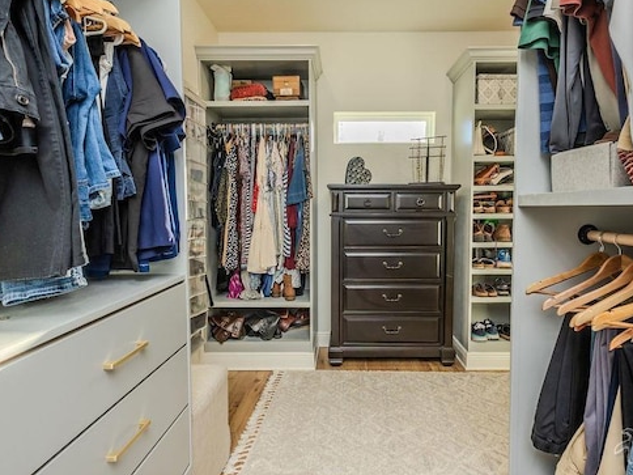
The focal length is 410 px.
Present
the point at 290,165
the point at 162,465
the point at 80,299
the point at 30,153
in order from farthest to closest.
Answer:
the point at 290,165 > the point at 162,465 > the point at 80,299 > the point at 30,153

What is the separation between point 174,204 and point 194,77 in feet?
5.43

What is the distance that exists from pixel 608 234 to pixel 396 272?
66.1 inches

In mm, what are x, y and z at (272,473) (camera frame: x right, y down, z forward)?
(-177, 978, 1751)

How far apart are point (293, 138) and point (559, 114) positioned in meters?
1.90

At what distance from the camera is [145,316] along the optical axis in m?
1.15

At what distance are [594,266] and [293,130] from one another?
204 cm

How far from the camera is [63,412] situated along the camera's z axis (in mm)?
829

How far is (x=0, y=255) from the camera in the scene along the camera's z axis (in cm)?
84

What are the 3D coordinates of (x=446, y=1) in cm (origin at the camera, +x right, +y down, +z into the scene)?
(86, -155, 265)

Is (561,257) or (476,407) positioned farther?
(476,407)

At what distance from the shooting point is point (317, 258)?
3.15 m

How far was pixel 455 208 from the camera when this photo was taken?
300 centimetres

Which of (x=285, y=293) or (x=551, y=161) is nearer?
(x=551, y=161)

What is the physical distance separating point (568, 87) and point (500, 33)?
7.88ft

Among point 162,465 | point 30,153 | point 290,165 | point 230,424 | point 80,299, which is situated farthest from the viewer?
point 290,165

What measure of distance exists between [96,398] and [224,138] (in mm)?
2140

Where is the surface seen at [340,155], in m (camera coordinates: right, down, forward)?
(0.20, -0.64, 3.21)

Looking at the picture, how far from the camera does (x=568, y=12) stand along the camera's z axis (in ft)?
3.20

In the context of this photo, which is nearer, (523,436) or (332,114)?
(523,436)

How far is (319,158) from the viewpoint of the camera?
3.23 metres

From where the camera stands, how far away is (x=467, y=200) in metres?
2.77

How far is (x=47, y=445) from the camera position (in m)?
0.79
